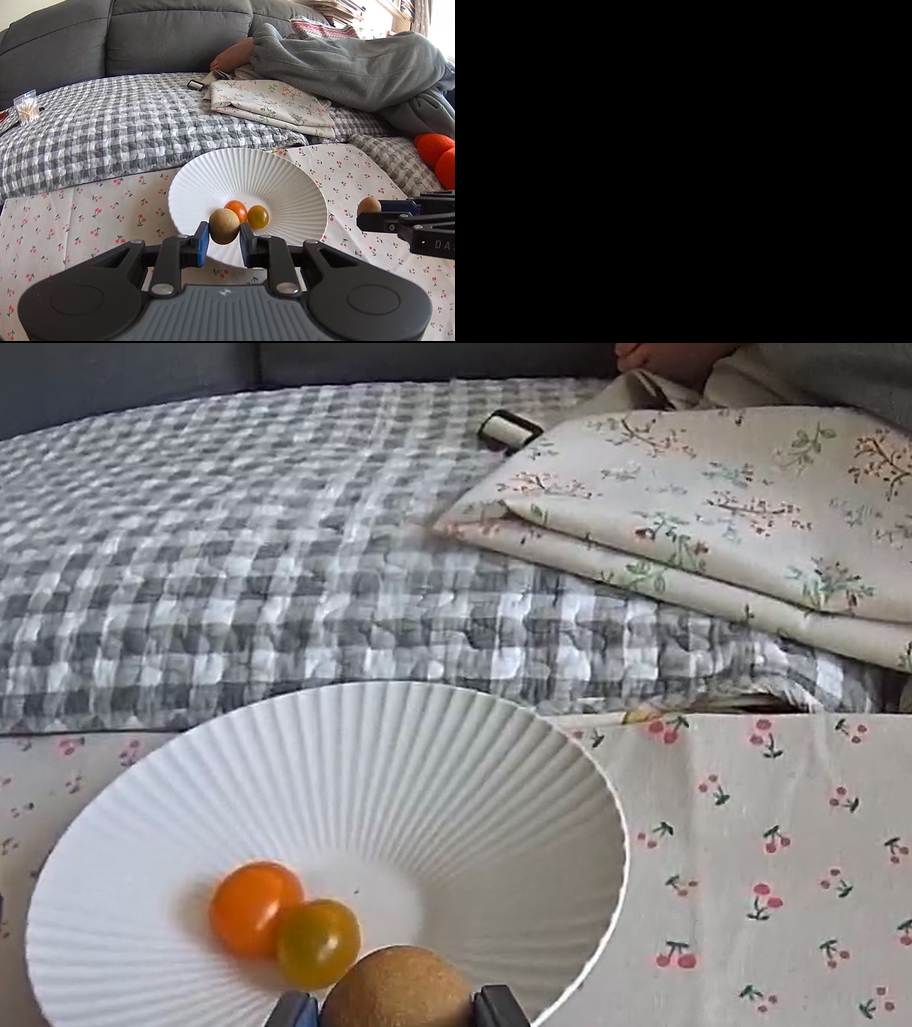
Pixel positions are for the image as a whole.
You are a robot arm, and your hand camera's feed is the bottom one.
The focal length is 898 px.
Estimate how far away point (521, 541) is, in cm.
43.6
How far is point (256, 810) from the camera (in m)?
0.372
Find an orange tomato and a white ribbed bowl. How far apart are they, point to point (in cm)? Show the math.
Orange tomato: pixel (254, 908), depth ≈ 31.6 cm
White ribbed bowl: pixel (457, 782), depth ≈ 35.6 cm
Gap in the image plane ≈ 8.8 cm
Depth gap = 35.6 - 31.6 = 4.0 cm
Straight-line distance = √(gap in the image plane² + depth gap²) = √(8.8² + 4.0²) = 9.7 cm
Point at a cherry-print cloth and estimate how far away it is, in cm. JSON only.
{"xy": [878, 926], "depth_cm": 28.5}
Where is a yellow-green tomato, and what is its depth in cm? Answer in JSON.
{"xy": [317, 944], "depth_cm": 30.1}
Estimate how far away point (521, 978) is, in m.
0.268
